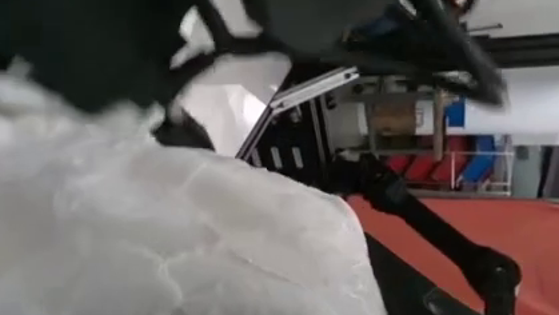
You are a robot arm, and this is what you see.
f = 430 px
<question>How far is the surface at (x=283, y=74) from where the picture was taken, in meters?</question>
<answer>0.691 m</answer>
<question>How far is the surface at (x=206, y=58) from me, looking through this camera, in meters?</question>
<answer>0.194 m</answer>
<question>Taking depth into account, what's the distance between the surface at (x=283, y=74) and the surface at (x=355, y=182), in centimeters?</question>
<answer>26.9 cm</answer>
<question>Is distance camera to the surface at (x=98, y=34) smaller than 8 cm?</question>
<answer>No</answer>
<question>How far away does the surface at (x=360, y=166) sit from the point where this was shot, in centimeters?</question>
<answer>82.8 cm</answer>
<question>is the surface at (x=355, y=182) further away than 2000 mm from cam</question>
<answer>No</answer>
